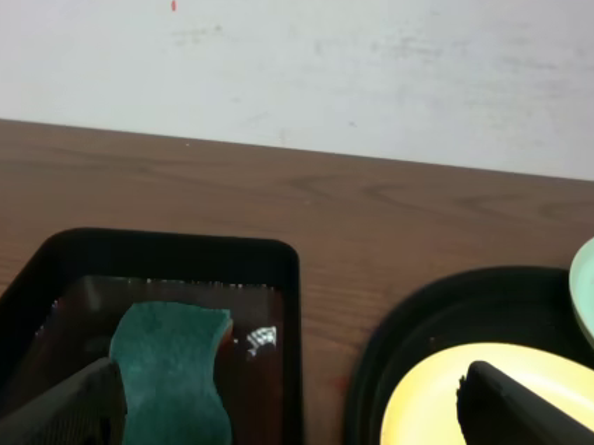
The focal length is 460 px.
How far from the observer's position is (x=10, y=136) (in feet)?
1.828

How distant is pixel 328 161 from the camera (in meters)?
0.573

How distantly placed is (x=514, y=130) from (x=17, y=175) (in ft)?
1.905

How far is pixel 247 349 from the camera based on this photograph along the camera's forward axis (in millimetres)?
308

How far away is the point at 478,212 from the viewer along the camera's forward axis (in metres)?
0.497

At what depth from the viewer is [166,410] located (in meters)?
0.235

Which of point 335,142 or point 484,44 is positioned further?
point 335,142

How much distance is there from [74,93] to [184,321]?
424 mm

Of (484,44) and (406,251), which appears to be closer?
(406,251)

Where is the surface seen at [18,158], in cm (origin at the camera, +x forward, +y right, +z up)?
(50.9, -31.5, 7.2)

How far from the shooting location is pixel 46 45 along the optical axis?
54.3 centimetres

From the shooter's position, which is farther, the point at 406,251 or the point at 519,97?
the point at 519,97

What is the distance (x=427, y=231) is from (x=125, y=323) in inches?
11.76

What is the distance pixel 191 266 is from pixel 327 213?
0.166 metres

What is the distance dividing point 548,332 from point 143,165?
43.5cm

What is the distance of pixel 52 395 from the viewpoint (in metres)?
0.073

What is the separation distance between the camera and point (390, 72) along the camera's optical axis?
0.539 metres

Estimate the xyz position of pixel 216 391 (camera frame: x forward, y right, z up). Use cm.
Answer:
(25.3, -4.5, -9.4)

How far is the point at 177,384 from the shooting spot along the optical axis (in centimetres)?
24.9

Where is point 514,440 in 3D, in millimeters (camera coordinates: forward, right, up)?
(75, 36, -36)

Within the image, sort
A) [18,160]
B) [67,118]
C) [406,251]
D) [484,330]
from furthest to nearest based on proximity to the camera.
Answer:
[67,118] > [18,160] > [406,251] > [484,330]

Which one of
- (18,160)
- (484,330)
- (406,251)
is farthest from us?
(18,160)
